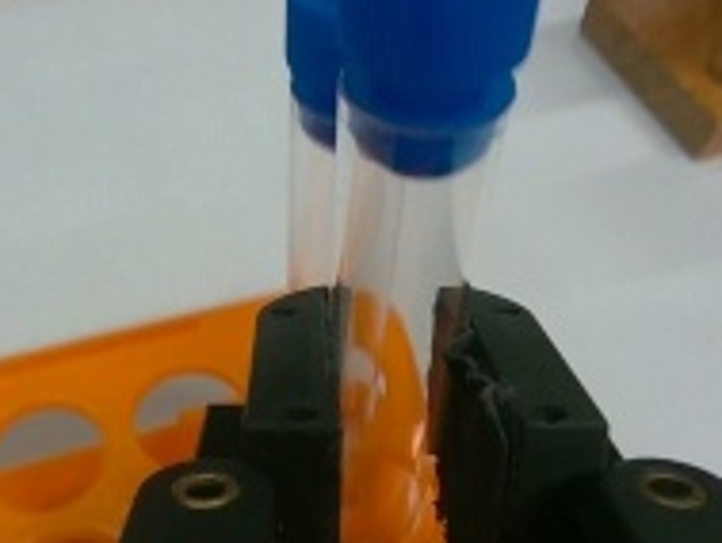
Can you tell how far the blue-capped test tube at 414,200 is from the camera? 68 mm
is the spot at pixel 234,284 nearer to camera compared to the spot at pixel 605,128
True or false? true
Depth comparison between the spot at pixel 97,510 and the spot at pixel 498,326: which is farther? the spot at pixel 97,510
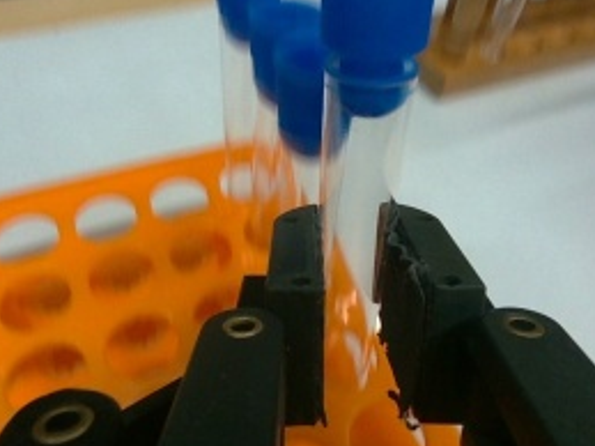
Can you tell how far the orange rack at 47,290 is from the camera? 137 mm
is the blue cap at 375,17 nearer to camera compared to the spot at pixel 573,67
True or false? true
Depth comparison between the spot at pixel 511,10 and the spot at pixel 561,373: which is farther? the spot at pixel 511,10
